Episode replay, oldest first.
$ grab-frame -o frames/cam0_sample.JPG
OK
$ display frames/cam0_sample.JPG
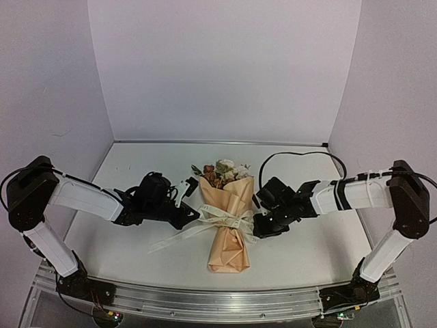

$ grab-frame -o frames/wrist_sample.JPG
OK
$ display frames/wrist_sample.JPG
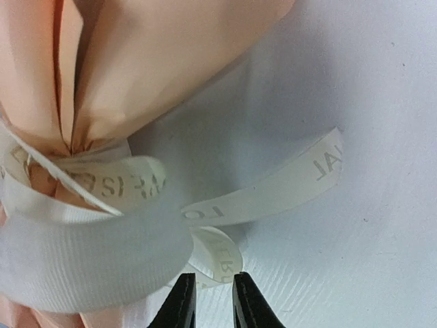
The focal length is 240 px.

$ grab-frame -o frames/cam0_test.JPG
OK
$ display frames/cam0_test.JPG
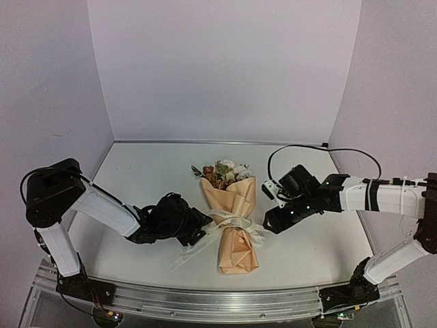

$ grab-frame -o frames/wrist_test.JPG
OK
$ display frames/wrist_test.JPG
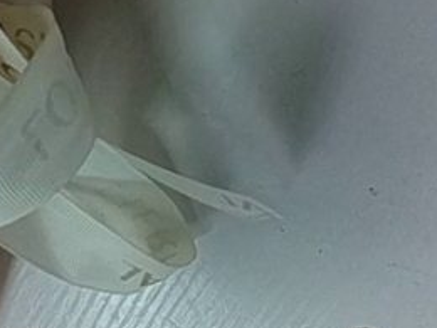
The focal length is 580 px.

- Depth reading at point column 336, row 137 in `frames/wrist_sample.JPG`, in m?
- 0.107 m.
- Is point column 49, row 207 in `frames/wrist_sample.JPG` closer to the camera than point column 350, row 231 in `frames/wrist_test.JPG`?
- Yes.
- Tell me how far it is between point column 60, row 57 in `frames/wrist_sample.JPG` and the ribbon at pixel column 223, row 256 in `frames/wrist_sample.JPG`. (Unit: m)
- 0.120 m.
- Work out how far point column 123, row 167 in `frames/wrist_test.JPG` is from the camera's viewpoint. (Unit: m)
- 0.173 m.
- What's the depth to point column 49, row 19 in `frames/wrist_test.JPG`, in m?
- 0.130 m.
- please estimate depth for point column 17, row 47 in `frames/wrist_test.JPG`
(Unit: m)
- 0.122 m.
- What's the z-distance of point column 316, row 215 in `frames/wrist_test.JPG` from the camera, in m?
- 0.182 m.
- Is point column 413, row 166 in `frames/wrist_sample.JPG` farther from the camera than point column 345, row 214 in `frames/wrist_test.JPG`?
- No.
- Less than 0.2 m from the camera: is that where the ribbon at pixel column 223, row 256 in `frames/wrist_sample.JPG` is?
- Yes.
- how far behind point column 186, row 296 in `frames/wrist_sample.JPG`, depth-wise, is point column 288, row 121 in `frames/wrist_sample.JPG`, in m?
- 0.038 m.
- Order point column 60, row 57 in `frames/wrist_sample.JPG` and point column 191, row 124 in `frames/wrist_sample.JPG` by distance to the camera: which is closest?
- Point column 60, row 57 in `frames/wrist_sample.JPG`.
